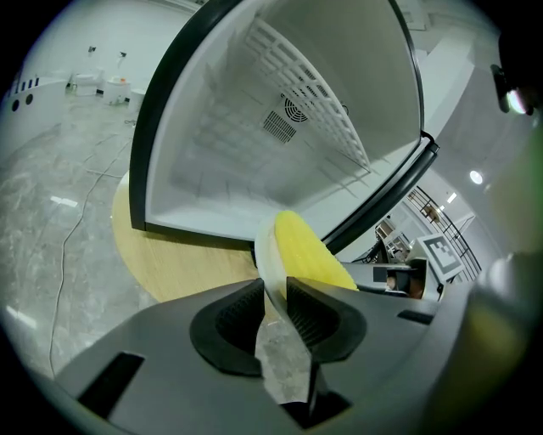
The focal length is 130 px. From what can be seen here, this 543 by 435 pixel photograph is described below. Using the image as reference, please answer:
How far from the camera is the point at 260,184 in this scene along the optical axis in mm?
393

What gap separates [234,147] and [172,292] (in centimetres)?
32.1

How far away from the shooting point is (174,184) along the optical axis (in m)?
0.18

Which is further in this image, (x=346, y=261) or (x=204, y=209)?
(x=346, y=261)

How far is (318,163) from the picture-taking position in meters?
0.39

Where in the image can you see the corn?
(310,251)

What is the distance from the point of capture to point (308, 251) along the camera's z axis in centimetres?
12.0

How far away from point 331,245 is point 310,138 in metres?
0.32

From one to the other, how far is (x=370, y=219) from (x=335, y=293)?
30.5cm

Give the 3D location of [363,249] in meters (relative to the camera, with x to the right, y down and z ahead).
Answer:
(0.257, 0.090, 0.311)

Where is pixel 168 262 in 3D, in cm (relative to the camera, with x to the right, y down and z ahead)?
(-15.3, 6.6, 15.3)

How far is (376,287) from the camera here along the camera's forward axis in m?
0.10

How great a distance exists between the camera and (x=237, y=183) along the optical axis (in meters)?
0.33

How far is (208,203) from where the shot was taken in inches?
8.35

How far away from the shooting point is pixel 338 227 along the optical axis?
1.066ft

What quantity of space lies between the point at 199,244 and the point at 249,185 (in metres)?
0.22

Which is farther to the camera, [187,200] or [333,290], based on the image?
[187,200]
